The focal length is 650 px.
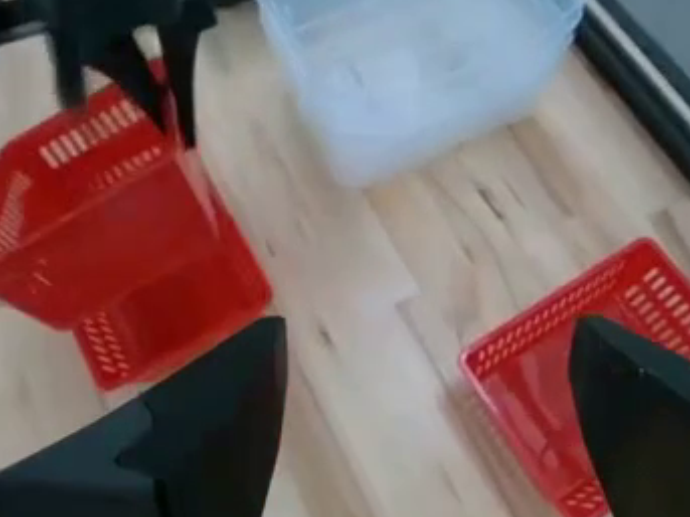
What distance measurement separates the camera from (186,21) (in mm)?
304

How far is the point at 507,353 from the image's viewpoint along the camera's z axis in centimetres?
42.3

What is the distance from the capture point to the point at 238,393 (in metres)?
0.08

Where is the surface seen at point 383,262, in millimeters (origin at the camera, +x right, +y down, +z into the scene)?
(28, 3, 470)

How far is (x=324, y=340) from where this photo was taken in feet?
1.47

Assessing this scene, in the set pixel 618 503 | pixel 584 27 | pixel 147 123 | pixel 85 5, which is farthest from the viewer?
pixel 584 27

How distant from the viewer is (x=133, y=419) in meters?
0.07

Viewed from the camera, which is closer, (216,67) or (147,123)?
(147,123)

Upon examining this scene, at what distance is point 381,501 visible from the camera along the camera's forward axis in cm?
40.5

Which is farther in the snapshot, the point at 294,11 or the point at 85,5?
the point at 294,11

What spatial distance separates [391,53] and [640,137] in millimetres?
215

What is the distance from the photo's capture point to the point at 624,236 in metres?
0.47

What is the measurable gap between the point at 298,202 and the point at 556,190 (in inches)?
7.70

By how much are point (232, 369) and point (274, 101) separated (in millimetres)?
467

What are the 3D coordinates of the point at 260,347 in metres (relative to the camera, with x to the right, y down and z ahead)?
(-0.012, 0.012, 0.093)

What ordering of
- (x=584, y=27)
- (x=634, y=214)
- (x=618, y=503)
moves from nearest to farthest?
1. (x=618, y=503)
2. (x=634, y=214)
3. (x=584, y=27)

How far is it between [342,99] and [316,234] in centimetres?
12.0

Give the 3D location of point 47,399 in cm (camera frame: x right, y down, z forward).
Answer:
(-19.3, 9.1, 43.5)

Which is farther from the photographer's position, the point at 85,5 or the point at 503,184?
the point at 503,184

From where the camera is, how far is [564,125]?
516mm

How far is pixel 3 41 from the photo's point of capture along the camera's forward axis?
301 mm

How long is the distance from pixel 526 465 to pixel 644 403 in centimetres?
32.7

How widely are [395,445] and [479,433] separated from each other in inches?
2.16
